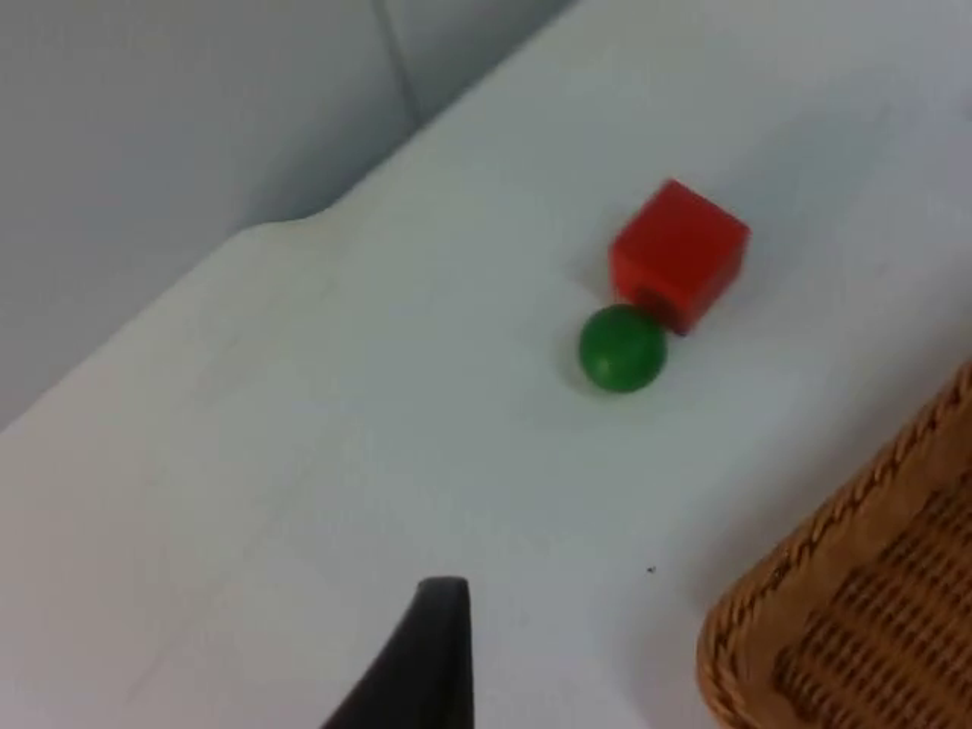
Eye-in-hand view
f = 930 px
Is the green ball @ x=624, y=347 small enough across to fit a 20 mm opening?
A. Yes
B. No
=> B.
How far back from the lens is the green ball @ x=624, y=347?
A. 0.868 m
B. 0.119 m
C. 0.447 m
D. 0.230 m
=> C.
